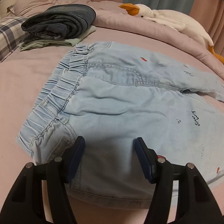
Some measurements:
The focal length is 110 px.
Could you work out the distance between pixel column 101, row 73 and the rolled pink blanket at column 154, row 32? About 41.8 centimetres.
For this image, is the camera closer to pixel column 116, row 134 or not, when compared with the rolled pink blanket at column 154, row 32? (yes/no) Yes.
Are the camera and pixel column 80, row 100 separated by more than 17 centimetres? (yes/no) No.
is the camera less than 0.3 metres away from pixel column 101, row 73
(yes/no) Yes.
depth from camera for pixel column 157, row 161 About 7.1 centimetres.
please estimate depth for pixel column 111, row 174 About 9.6 centimetres.
